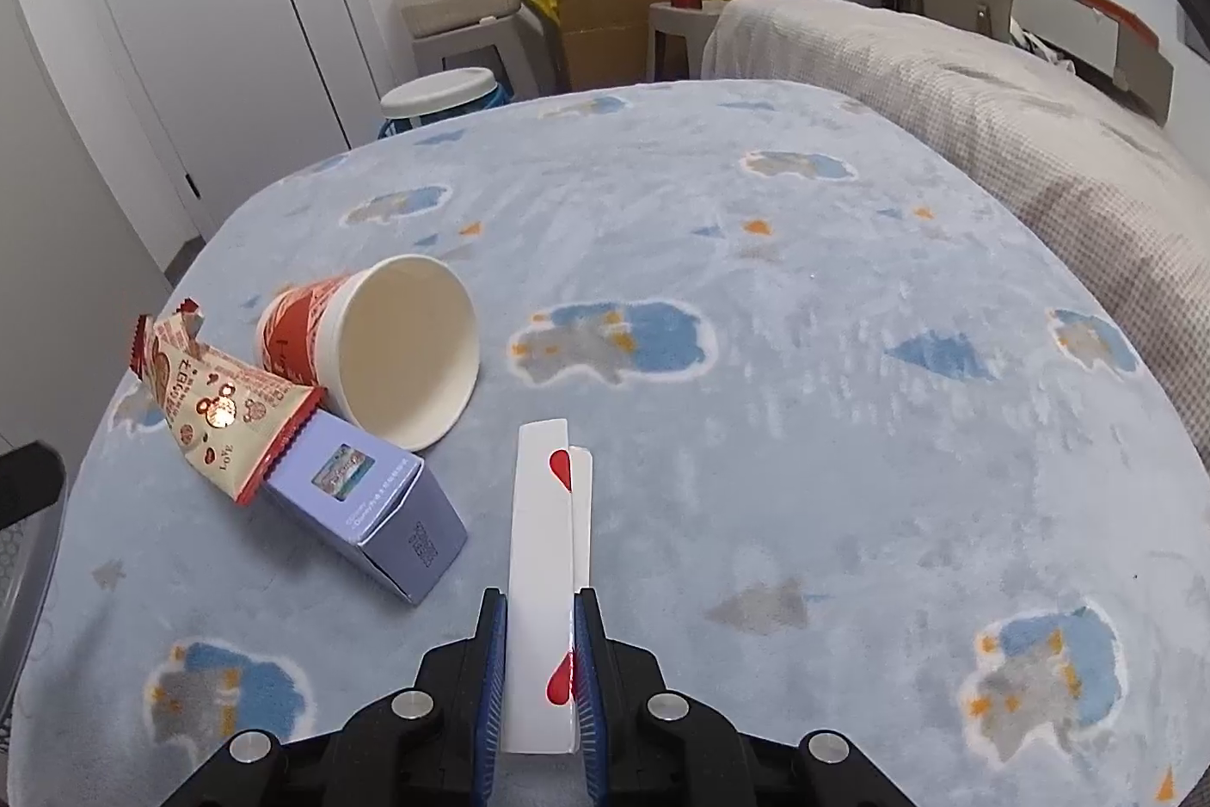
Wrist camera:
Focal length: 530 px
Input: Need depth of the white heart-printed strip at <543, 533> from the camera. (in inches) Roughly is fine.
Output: 5 inches
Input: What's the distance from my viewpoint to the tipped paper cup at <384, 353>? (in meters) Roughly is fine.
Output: 0.18 meters
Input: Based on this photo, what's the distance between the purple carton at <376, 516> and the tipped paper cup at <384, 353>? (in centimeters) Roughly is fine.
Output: 7 centimeters
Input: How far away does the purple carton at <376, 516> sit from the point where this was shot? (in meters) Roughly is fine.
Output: 0.14 meters
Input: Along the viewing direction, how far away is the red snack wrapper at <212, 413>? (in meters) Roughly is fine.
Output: 0.15 meters
